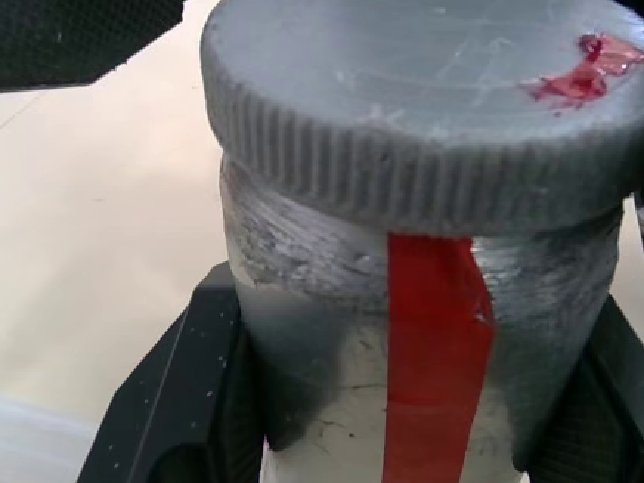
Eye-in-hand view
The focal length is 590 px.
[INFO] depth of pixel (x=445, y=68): 5.5 centimeters
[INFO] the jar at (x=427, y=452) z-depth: 6.5 centimeters
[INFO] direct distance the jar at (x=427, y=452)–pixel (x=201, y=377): 2.7 centimeters
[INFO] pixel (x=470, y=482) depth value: 7.0 centimeters
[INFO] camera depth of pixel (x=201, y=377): 6.5 centimeters
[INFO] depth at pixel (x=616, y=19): 6.4 centimeters
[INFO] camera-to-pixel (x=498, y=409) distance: 6.2 centimeters
